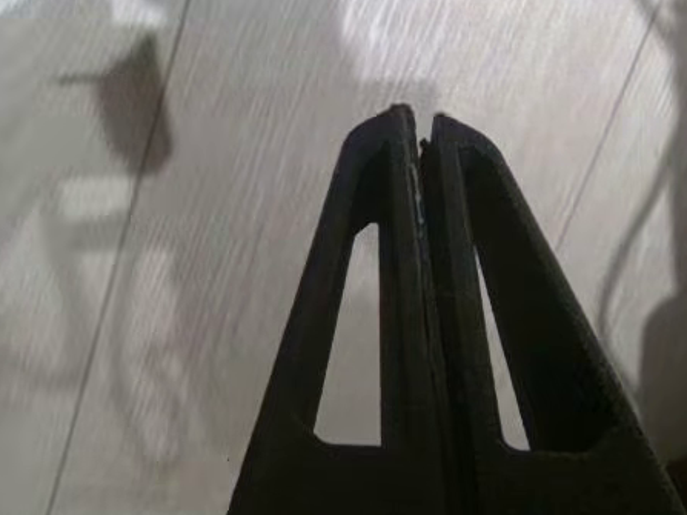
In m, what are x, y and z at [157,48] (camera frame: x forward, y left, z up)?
(0.375, 0.071, 0.080)

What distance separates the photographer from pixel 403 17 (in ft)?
1.306

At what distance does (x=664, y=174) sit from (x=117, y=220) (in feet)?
0.829

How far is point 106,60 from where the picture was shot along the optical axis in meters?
0.372

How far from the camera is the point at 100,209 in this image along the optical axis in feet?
1.304

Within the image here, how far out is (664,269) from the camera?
49.5 cm

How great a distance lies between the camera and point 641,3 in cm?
42.6

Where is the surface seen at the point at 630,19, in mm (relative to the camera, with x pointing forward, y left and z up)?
(428, -125, 104)

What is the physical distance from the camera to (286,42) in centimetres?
38.9

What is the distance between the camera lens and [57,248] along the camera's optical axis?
0.400m

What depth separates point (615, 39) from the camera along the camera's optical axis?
430 millimetres

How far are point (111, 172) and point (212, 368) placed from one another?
104mm

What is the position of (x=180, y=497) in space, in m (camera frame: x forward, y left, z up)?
(0.471, 0.076, -0.111)

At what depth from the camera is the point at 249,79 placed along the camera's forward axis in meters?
0.391

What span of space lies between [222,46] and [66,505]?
220 millimetres
